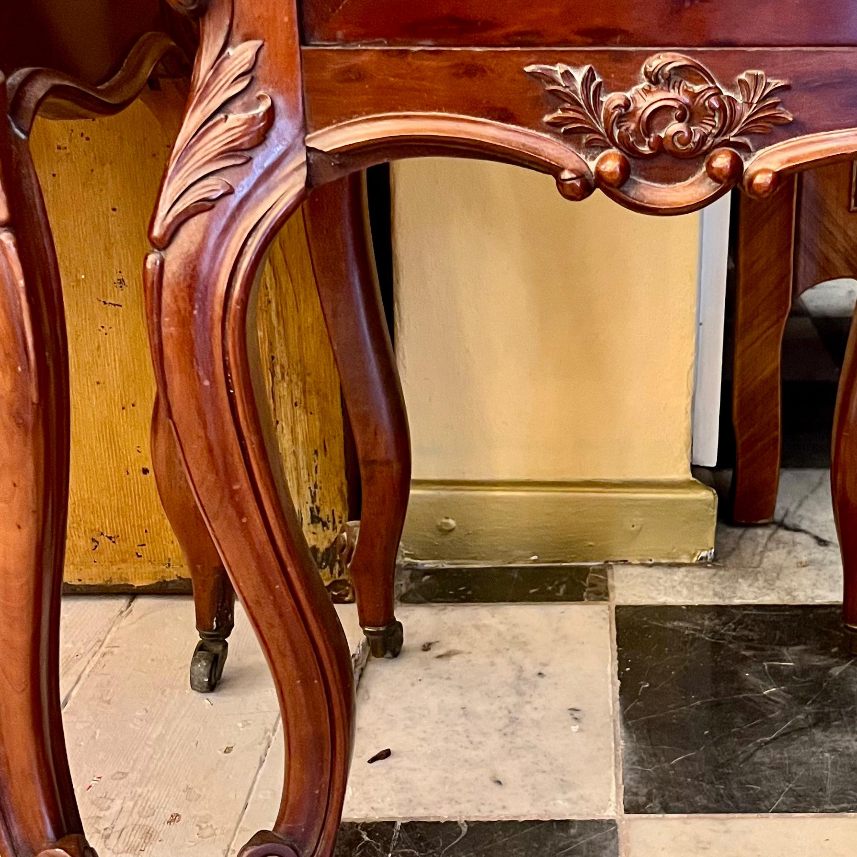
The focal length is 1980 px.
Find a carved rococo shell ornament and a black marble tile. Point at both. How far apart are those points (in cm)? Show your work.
Carved rococo shell ornament: at (663, 127), depth ≈ 73.6 cm
Black marble tile: at (800, 713), depth ≈ 105.5 cm
Gap in the image plane ≈ 28.1 cm
Depth gap = 105.5 − 73.6 = 31.9 cm
Distance = √(gap in the image plane² + depth gap²) = √(28.1² + 31.9²) = 42.5 cm
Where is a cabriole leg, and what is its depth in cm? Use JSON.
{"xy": [240, 434], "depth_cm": 75.1}
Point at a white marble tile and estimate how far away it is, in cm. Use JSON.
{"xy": [800, 556], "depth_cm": 125.4}
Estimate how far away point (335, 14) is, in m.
0.724
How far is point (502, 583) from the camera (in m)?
1.203
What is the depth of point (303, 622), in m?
0.789
